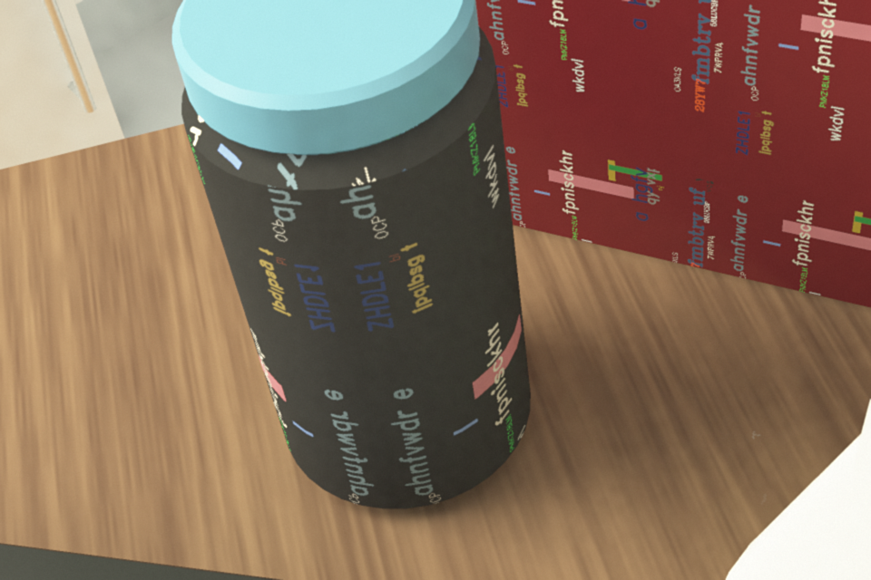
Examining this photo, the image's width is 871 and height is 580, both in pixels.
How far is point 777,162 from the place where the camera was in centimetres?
36.5

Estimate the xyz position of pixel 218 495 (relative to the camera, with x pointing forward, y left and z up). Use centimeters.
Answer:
(37.2, 5.7, -5.4)

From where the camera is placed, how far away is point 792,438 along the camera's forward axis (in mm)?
363

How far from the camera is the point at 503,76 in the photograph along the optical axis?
383 mm

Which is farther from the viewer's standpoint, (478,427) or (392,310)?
(478,427)

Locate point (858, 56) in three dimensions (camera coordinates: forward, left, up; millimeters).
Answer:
(331, -99, 55)

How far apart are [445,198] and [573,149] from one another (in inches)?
4.49

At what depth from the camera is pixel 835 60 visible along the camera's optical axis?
33.4cm

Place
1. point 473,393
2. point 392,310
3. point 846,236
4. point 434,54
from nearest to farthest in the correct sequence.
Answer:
1. point 434,54
2. point 392,310
3. point 473,393
4. point 846,236

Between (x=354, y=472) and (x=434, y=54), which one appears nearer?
(x=434, y=54)

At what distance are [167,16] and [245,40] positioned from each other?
1.348 metres

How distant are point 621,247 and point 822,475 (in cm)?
25.4

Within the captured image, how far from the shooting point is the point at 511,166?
0.408m

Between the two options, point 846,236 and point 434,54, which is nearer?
point 434,54

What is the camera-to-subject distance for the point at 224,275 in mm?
427

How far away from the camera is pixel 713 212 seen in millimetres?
387

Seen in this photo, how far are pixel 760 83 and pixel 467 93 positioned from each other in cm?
9.9

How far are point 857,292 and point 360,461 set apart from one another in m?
0.147

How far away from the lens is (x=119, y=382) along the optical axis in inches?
15.85

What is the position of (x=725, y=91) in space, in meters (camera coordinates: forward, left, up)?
(0.355, -0.073, 0.050)

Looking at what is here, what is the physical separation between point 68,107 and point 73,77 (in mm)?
60

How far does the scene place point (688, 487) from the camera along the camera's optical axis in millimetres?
357

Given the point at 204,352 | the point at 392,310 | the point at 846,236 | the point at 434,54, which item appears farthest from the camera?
the point at 204,352
